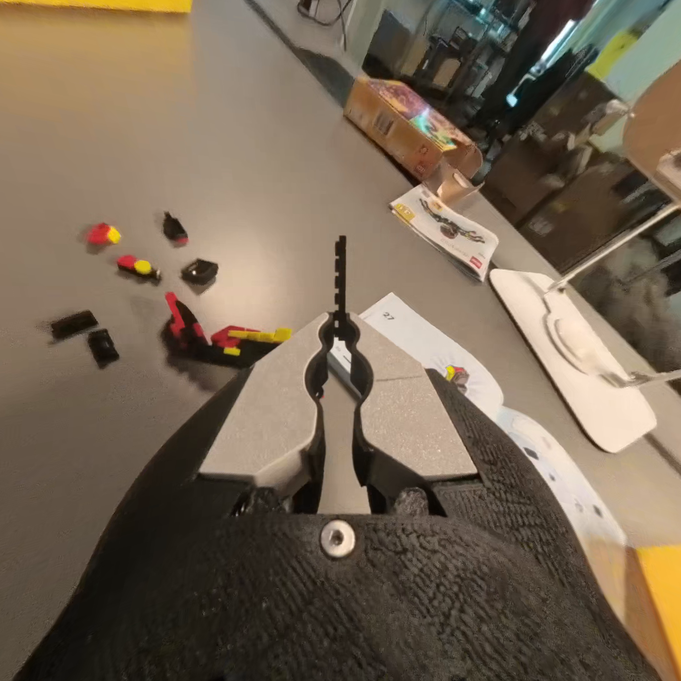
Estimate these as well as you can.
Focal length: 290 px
Prompt: how much deeper in the frame is the surface at (479, 158) than the surface at (395, 415)
Give it in millimetres. Reply in plain English.
Response: It's 376 mm deeper.

Prompt: how much deeper in the frame is the model at (221, 339) than the black strip at (341, 280)
Give it in millimetres. Reply in plain English.
Response: It's 21 mm deeper.

Prompt: how much deeper in the frame is the surface at (171, 343) than the surface at (267, 394)
Give it in millimetres. Reply in plain English.
Response: It's 73 mm deeper.

Prompt: how much deeper in the frame is the surface at (219, 68) than the surface at (31, 384)
Give it in millimetres. Reply in plain English.
Response: It's 204 mm deeper.

